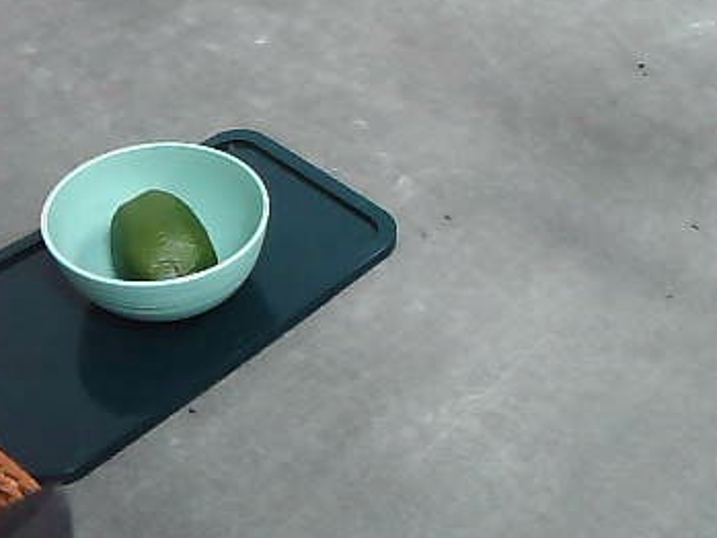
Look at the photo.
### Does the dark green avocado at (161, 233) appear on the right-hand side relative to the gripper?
nope

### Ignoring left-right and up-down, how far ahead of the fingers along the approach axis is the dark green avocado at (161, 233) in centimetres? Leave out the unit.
40.4

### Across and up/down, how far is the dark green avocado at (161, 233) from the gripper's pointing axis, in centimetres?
left 14.8; down 8.9

